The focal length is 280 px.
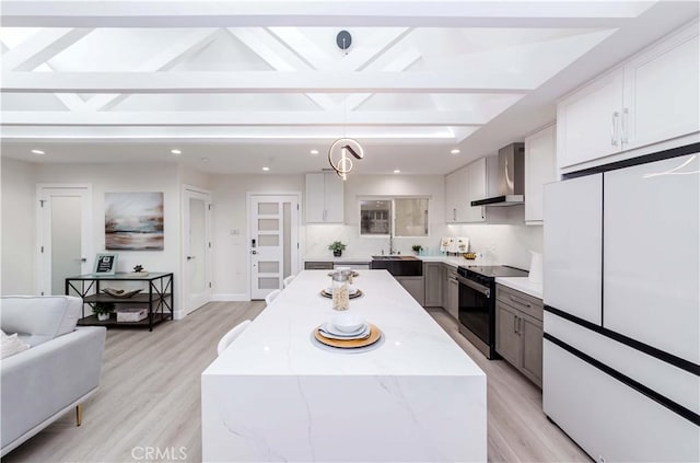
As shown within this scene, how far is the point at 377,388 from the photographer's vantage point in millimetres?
1045

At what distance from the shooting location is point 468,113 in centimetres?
253

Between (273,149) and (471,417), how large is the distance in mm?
3281

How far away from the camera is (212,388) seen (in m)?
1.03

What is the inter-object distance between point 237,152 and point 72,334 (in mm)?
2487

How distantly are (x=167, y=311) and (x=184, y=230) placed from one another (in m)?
1.33

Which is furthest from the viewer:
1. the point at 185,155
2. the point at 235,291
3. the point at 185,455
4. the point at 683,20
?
the point at 235,291

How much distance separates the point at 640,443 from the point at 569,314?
69 cm

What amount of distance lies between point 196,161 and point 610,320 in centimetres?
492

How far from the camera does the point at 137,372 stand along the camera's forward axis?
276cm

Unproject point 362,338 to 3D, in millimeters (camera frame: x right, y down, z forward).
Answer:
(61, 520, 1339)

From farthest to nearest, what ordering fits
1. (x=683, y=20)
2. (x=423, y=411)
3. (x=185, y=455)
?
(x=185, y=455) > (x=683, y=20) > (x=423, y=411)

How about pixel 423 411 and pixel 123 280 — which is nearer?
pixel 423 411

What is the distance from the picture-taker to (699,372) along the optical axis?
1175 mm

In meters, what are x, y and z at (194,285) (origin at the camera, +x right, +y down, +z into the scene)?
(-2.75, 0.95, 4.87)

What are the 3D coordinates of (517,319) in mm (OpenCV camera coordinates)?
(1591, 829, 2615)

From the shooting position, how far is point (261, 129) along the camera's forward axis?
3.18m

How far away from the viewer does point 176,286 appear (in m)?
4.37

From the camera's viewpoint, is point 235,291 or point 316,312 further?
point 235,291

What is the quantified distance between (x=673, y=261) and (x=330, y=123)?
2.29 m

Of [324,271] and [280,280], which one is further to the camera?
[280,280]

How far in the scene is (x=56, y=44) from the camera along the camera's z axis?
6.63 ft

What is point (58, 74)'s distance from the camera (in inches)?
71.4
